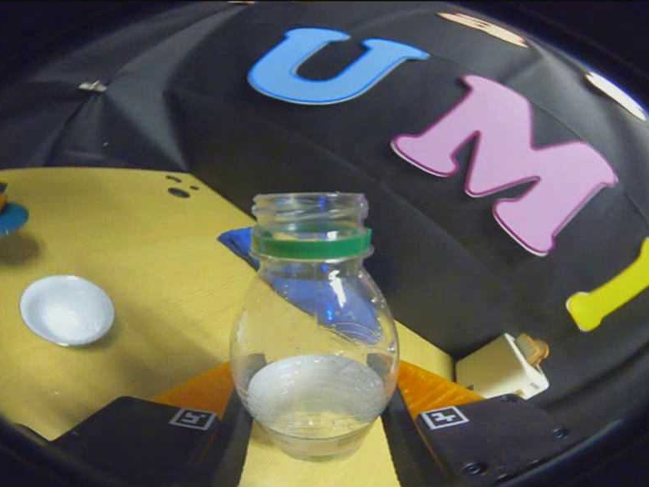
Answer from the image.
Question: Am I right that the spot at (219, 353) is closer to the camera than the spot at (378, 263), or not? (Y/N)
Answer: Y

Question: How far off is the spot at (491, 115) from whoever took this picture? [cm]
Answer: Measured from the camera, the spot at (491, 115) is 36.6 cm away.

Question: Which lies at the greater depth: the spot at (386, 213) or the spot at (100, 342)?
Answer: Between the spot at (386, 213) and the spot at (100, 342), the more distant from the lens is the spot at (386, 213).

